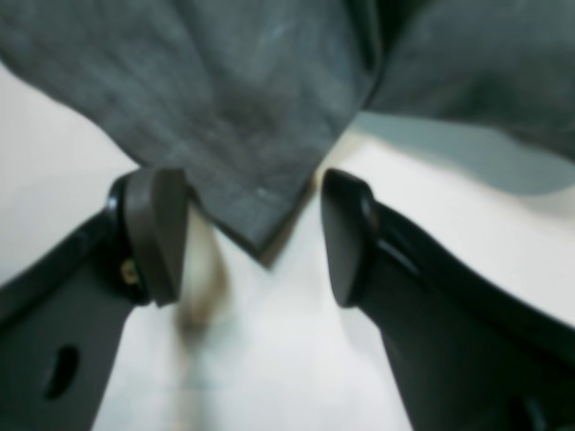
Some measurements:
Has the spot at pixel 266,345 got more than 54mm of space between it and the camera?
Answer: yes
What depth does the camera see the spot at pixel 220,200 at (millimeters)? Reply in plain English.
Answer: Around 116mm.
Which of these two is further from the camera: the spot at pixel 505,263, the spot at pixel 50,300? Reply in plain English.
Answer: The spot at pixel 505,263 is deeper.
how far away is the spot at pixel 56,115 from the camera in this shot
[millimeters] Reply in plain English.
Answer: I'd say 113mm.
What's the z-distance of the spot at pixel 173,95 from the camera (millimeters)? Reply in plain English.
Answer: About 117mm.
The spot at pixel 204,88 is how far from the camera (millimeters)? Reply in plain English.
Answer: Somewhere near 117mm.
what is distance between the spot at pixel 220,200 and the spot at pixel 173,95
[millimeters] Reply in plain English.
Answer: About 43mm, straight-line.
